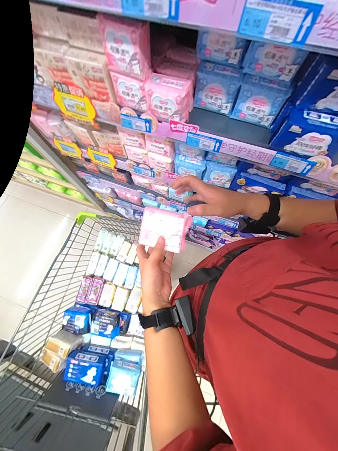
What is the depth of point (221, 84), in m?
0.437
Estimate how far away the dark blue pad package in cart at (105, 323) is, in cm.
84.0
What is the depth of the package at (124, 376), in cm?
73.4
